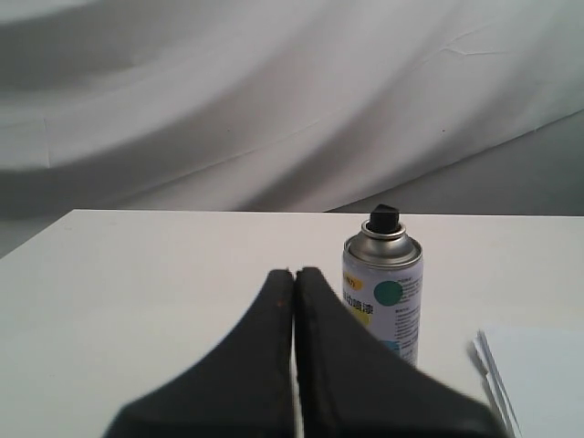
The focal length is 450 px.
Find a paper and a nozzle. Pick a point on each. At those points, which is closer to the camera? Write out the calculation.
Paper: pixel (538, 384), depth ≈ 37.0 cm
Nozzle: pixel (383, 218), depth ≈ 30.9 cm
Depths: 30.9 < 37.0
Closer: nozzle
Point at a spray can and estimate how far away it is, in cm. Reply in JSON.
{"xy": [383, 292], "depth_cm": 29.3}
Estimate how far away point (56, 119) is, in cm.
94.7
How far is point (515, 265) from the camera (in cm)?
54.3
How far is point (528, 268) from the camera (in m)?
0.54
